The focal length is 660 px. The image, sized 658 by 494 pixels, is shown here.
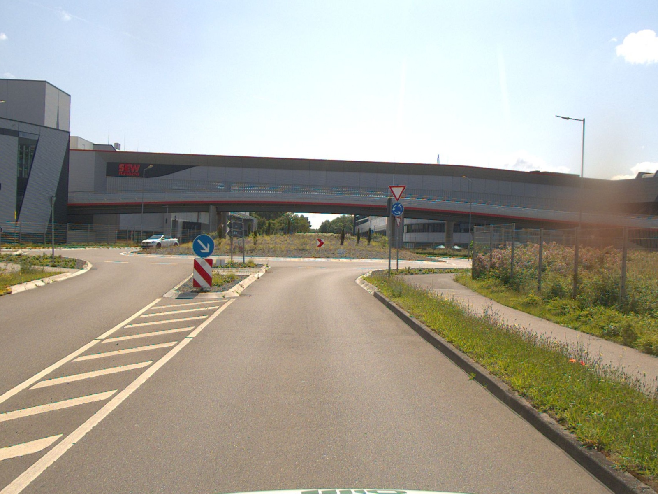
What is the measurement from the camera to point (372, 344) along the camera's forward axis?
9.96 meters

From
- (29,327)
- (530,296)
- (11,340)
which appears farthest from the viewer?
(530,296)

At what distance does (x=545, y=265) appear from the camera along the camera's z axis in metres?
22.8

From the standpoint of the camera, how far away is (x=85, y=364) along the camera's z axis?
7.97m

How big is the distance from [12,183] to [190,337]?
76.1 metres

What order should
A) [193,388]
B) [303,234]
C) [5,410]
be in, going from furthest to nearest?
1. [303,234]
2. [193,388]
3. [5,410]

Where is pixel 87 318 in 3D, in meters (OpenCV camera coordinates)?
(-4.55, 1.29, 12.44)

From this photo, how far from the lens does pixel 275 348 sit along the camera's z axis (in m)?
9.48

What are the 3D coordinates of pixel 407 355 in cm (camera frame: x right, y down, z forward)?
(106, 139, 900)

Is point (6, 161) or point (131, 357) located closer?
point (131, 357)

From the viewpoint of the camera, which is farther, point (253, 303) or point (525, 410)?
point (253, 303)

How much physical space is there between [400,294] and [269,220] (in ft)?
150

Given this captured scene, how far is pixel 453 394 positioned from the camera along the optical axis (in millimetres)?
6760

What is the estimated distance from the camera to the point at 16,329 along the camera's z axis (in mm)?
10919

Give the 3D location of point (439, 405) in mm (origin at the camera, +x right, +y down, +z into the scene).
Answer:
(1024, 1401, 6196)

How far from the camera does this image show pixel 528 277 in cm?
2185

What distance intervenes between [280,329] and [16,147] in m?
76.2

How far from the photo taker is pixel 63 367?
7751 mm

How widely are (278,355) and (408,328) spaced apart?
12.2 ft

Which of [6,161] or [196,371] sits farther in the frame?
[6,161]

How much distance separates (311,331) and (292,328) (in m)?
0.58

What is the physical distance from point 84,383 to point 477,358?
4.50 meters

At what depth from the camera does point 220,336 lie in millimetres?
10367
